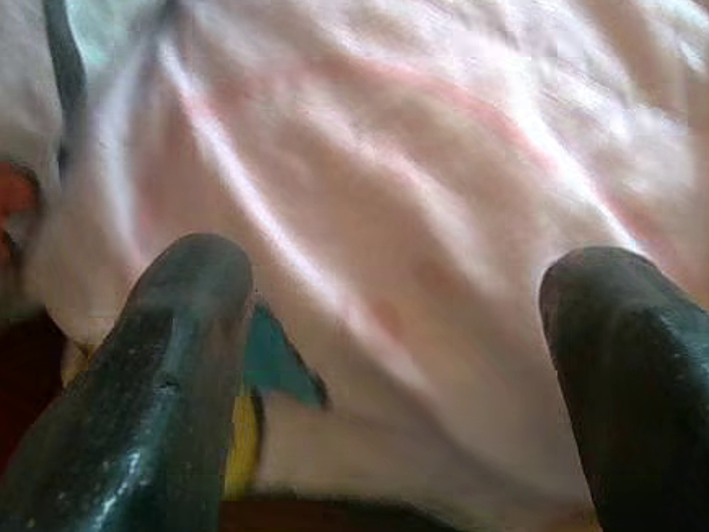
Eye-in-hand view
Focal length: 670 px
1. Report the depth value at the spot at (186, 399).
That's 6.5 centimetres.
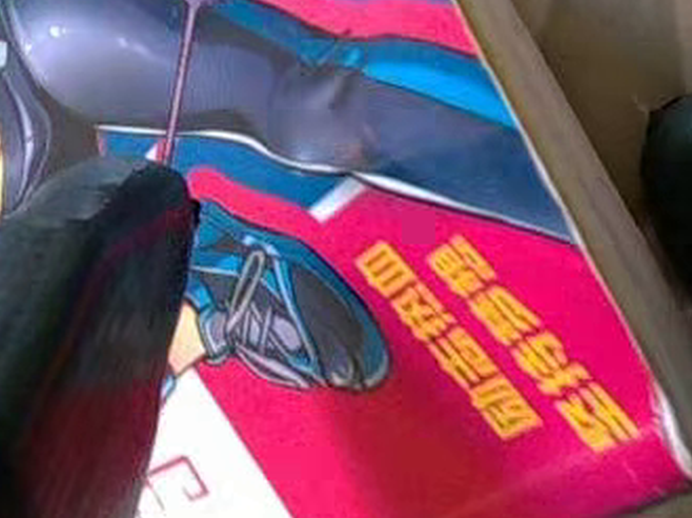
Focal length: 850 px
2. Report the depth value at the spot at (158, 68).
That's 13.0 centimetres.
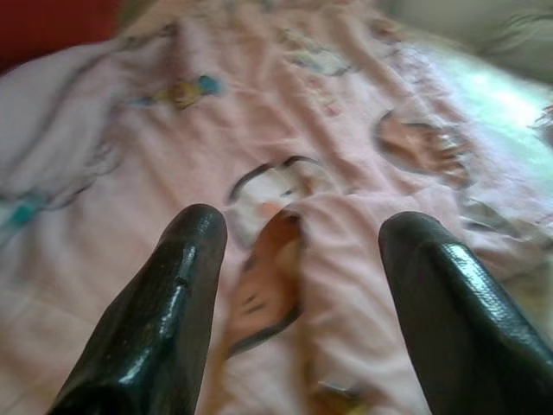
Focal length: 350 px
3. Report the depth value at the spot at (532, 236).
That's 44.8 centimetres.
